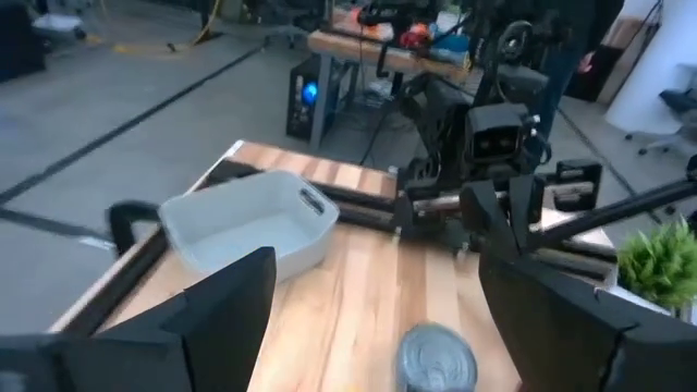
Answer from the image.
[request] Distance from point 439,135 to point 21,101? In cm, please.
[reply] Approximately 319.2 cm.
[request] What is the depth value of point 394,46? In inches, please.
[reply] Around 66.4 in.
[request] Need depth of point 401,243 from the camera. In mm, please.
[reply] Close to 567 mm.
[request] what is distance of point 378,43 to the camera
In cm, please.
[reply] Estimated at 168.7 cm.
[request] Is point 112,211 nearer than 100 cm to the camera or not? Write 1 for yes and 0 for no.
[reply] 1
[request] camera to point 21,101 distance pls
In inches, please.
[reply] Its depth is about 96.5 in.
